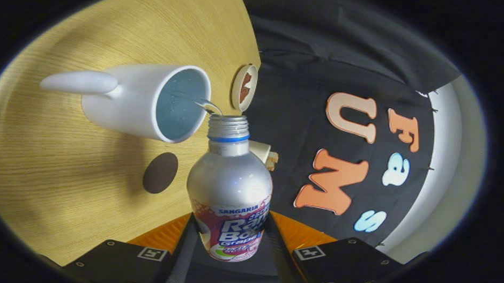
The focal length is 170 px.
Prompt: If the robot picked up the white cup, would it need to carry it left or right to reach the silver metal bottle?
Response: Right

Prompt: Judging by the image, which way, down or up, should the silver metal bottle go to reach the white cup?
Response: Up

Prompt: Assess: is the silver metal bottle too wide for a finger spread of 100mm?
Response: No

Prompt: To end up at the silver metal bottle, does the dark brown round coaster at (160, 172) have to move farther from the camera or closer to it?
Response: Closer

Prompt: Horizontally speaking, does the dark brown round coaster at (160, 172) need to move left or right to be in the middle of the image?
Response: Right

